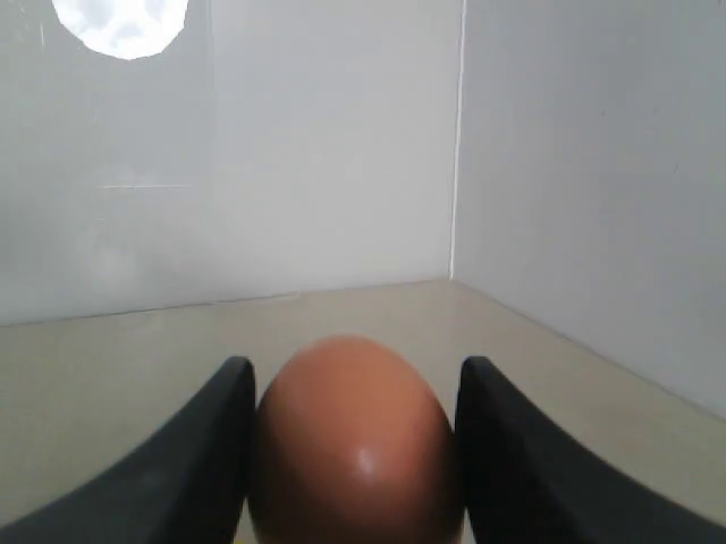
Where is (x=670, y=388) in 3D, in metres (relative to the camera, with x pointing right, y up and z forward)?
(0.253, -0.113, 0.460)

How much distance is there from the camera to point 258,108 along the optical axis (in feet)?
2.09

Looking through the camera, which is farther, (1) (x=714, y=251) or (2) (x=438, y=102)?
(2) (x=438, y=102)

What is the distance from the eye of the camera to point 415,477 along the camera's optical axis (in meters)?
0.10

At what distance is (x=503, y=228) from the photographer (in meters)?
0.66

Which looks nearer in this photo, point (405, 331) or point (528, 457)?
point (528, 457)

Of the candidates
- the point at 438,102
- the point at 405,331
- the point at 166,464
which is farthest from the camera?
the point at 438,102

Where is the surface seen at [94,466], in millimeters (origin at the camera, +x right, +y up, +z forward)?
(-171, -140, 362)

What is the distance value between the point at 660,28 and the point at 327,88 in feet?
1.15

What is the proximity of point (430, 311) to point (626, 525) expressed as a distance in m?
0.60

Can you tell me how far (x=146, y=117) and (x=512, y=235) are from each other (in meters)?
0.42

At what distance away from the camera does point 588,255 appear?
1.749ft

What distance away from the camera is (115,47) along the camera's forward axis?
22.74 inches

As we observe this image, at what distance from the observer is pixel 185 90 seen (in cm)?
60.9

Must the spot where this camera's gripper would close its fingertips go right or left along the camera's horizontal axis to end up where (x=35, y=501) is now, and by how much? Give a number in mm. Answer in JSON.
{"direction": "left", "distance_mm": 189}

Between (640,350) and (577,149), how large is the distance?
19.1 centimetres

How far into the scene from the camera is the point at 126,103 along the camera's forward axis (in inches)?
23.39

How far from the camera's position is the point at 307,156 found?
0.67 metres

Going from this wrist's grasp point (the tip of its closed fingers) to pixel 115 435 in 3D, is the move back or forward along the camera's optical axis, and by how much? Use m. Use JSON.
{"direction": "forward", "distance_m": 0.278}

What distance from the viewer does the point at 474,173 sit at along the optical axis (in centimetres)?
70.4

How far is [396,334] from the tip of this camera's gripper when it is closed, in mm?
469

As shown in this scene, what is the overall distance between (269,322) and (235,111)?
0.24 meters

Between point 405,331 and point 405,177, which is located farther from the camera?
point 405,177

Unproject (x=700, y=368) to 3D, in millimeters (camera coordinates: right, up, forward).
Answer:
(260, -92, 432)

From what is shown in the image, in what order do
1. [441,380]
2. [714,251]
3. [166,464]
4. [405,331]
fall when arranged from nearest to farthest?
[166,464]
[714,251]
[441,380]
[405,331]

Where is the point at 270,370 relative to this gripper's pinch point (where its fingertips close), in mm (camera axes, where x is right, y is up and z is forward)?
(-80, -76, 379)

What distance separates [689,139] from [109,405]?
48.7 cm
